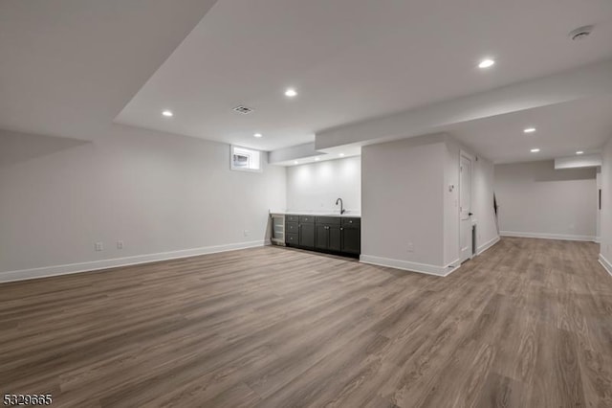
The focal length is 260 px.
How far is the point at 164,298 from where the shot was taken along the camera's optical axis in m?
3.26

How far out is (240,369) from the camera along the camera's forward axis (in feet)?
6.10

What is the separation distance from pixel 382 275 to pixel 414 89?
2.82m

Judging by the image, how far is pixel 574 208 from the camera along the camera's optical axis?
7770 mm

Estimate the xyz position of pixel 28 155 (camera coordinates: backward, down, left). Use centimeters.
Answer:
(-409, -77, 442)

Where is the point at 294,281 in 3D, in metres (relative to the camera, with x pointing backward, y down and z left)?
(-3.97, 1.19, 0.18)

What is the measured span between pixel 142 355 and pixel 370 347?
6.00 ft

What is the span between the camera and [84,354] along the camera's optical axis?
2.05 metres

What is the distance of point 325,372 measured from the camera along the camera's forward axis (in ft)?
5.98

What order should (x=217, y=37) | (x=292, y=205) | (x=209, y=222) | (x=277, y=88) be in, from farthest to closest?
1. (x=292, y=205)
2. (x=209, y=222)
3. (x=277, y=88)
4. (x=217, y=37)

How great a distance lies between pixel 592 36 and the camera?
7.31 feet

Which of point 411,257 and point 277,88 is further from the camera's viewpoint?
point 411,257

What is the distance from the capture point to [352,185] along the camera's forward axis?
21.4 feet

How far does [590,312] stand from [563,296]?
1.73ft

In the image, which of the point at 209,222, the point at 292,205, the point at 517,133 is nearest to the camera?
the point at 517,133

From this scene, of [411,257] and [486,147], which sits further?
[486,147]

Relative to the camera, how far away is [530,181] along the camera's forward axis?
27.9 feet

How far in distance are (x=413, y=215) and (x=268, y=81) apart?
323 cm

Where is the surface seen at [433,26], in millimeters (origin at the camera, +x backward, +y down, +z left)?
(-2111, -1457, -1049)

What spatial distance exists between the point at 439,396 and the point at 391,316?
1.12m

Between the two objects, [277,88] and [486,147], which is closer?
[277,88]

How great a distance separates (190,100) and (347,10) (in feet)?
8.60

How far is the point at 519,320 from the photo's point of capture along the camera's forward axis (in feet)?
8.67
